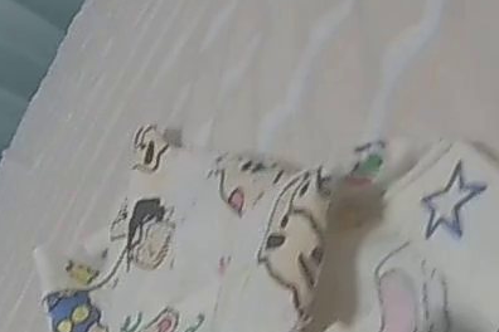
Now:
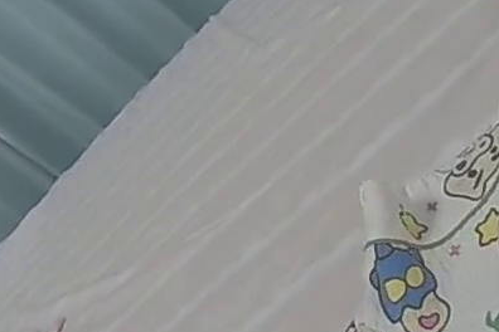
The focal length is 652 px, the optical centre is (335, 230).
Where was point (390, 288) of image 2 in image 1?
[61, 330]
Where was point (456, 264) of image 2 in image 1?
[114, 293]
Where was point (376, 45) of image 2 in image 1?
[90, 134]
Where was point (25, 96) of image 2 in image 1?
out of view
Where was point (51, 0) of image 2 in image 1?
out of view
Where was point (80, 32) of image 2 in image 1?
out of view
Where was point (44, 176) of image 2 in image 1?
out of view
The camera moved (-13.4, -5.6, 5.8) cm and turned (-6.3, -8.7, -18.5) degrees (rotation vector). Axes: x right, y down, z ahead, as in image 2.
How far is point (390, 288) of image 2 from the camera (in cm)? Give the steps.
In image 1: (61, 330)
Lens distortion: too large to triangulate
Estimated depth ≈ 32.6 cm
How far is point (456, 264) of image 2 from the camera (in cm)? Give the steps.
In image 1: (114, 293)
Lens distortion: too large to triangulate
Estimated depth ≈ 33.1 cm
